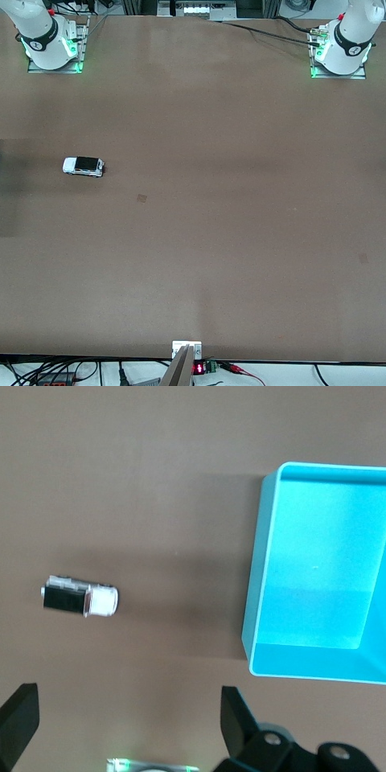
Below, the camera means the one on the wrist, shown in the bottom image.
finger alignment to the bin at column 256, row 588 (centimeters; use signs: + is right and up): +18, +1
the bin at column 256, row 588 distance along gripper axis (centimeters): 33
